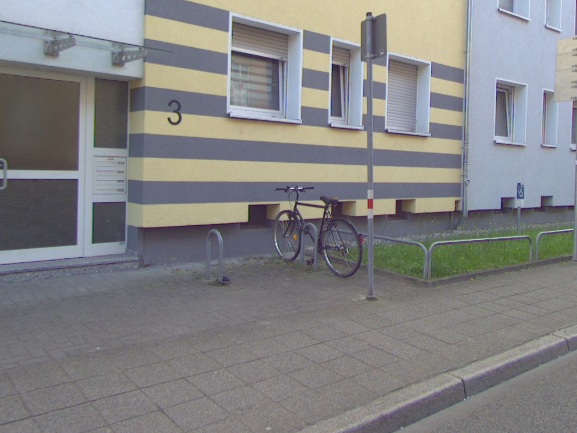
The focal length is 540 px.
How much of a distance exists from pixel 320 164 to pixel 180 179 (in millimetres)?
2409

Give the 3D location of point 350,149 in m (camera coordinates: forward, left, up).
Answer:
(8.75, -1.02, 1.06)

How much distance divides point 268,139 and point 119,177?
2106mm

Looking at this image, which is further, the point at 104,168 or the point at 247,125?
the point at 247,125

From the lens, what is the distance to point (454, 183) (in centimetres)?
1061

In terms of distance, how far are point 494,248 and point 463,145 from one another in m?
3.25

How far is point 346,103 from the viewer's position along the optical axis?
8974 millimetres

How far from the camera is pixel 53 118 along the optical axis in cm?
822

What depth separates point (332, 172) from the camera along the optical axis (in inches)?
337

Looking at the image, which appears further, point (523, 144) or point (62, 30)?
point (523, 144)

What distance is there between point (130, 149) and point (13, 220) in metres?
1.53

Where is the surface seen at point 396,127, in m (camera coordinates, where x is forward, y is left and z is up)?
(9.87, -2.01, 1.60)

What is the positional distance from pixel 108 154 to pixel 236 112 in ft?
6.13

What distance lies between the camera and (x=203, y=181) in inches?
280

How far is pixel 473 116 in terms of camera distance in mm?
10867

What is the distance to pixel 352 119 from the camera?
9.01 metres

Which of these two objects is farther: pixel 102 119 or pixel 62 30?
pixel 102 119

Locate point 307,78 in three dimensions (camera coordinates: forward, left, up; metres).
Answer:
(8.04, -0.29, 2.01)

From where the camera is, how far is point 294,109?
812 centimetres

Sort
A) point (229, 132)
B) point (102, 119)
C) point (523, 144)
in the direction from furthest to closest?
1. point (523, 144)
2. point (229, 132)
3. point (102, 119)

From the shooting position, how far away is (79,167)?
21.2 feet

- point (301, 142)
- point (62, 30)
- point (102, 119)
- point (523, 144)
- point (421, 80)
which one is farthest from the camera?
point (523, 144)

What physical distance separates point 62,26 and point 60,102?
2.20 m
